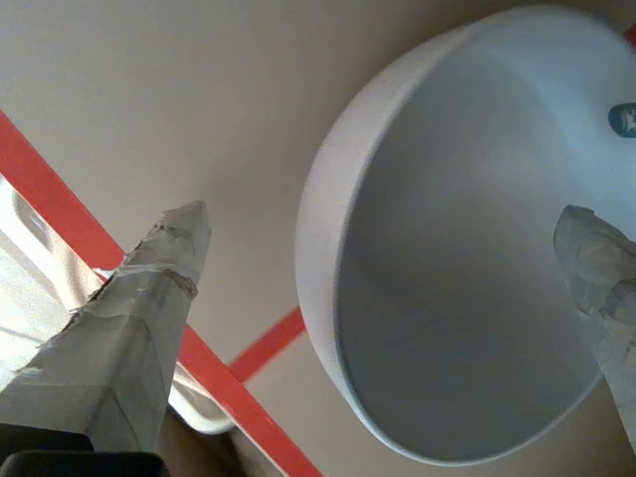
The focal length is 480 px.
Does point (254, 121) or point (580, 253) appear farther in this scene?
point (254, 121)

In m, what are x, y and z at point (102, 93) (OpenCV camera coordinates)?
(-0.055, -0.037, 0.127)

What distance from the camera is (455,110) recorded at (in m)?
0.15

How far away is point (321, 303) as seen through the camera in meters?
0.10

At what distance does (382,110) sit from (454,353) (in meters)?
0.09

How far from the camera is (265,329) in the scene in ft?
0.54

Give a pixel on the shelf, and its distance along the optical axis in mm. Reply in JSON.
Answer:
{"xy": [113, 102], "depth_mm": 128}

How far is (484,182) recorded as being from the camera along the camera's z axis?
16.0 centimetres

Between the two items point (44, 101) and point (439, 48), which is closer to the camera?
point (439, 48)

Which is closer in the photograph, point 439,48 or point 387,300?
point 439,48

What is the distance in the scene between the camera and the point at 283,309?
6.47 inches

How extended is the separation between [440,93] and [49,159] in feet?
0.35

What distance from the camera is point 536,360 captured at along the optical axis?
0.494ft

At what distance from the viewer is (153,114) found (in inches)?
5.23

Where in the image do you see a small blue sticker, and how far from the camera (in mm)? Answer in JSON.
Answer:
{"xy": [631, 119], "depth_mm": 132}

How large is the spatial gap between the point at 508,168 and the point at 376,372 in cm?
7.9

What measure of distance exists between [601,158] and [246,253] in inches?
4.53

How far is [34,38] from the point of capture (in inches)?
4.64

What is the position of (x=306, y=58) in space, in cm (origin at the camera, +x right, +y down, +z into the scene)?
(-0.3, -5.3, 14.3)

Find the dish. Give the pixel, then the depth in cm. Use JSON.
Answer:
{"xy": [484, 236], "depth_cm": 16.5}
